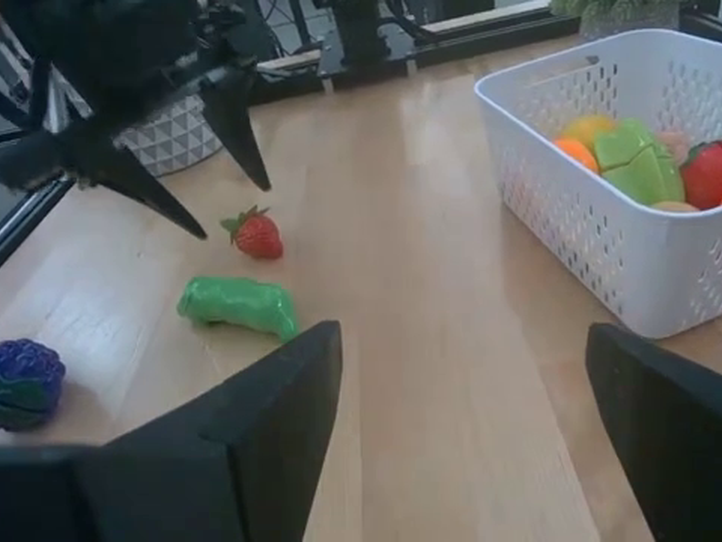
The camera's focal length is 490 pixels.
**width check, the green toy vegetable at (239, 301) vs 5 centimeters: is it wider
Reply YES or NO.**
NO

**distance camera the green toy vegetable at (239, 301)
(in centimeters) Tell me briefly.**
The camera is 29.5 centimeters from the green toy vegetable at (239, 301).

